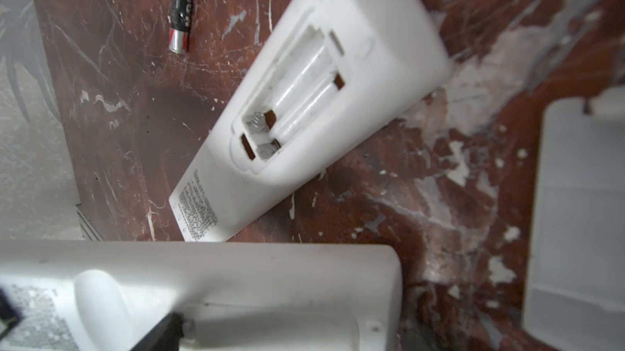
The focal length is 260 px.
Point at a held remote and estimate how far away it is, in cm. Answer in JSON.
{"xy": [247, 296], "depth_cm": 8.8}
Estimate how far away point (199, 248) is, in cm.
9.8
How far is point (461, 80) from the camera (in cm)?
7.5
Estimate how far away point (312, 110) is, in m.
0.096
